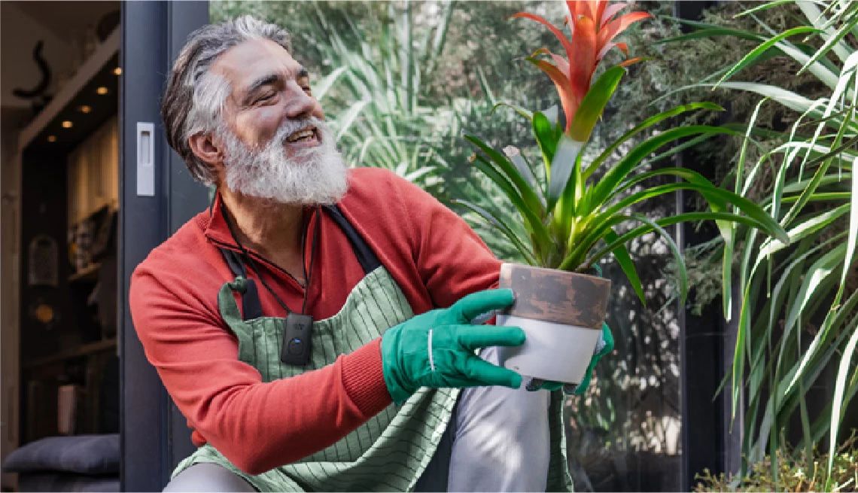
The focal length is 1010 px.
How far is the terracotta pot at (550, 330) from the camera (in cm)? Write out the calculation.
Endpoints: (552, 268), (552, 382)
Physical size ≈ 15.5 cm
Apparent size = 382 - 268 = 114 px
Distance = focal length × physical size / apparent size = 1010 × 15.5 / 114 = 137.3 cm
